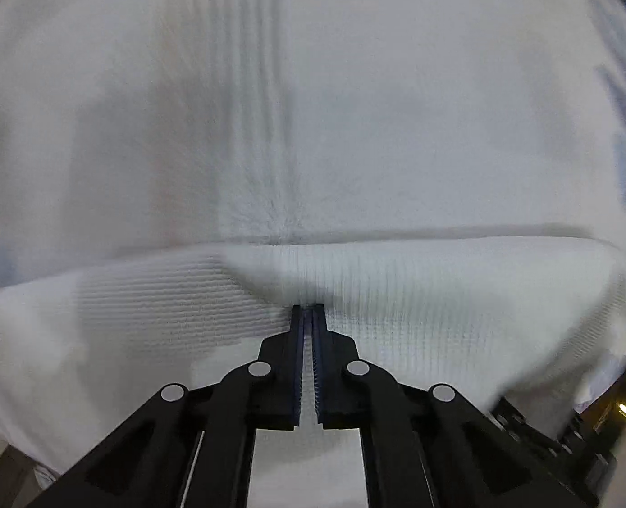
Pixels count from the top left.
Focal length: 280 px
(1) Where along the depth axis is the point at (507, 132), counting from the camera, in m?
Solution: 0.141 meters
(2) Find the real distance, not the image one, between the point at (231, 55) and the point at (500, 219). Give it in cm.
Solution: 19.5 centimeters
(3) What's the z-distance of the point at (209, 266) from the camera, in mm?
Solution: 132 millimeters
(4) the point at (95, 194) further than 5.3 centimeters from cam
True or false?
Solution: True
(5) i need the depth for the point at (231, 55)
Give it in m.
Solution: 0.116 meters
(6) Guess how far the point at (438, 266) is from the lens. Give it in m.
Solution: 0.147 meters
